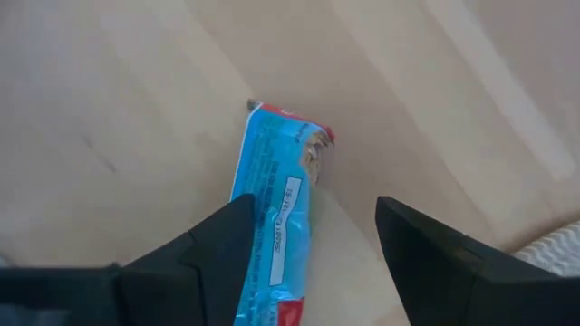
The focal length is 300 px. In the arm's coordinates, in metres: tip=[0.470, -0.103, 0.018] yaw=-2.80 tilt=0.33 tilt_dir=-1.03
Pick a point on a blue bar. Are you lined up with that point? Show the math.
Blue bar: at (276, 239)
Going straight down, the gripper lands at: (318, 203)
Error right in the image ≈ -0.015 m
Error up in the image ≈ -0.009 m
Image right, in the arm's axes = (cos(yaw), sin(yaw)) = (cos(-2.80), sin(-2.80)) = (-0.942, -0.335)
Image up, in the arm's axes = (-sin(yaw), cos(yaw)) = (0.335, -0.942)
Move = error right × image right + error up × image up = -0.015 × (-0.942, -0.335) + (-0.009) × (0.335, -0.942) = (0.011, 0.014) m
Goal = tip + move = (0.470, -0.103) + (0.011, 0.014) = (0.481, -0.089) m
Distance to move = √(0.011² + 0.014²) = 0.018 m
Lined up (within 0.02 m)? 0.018 < 0.02, so yes
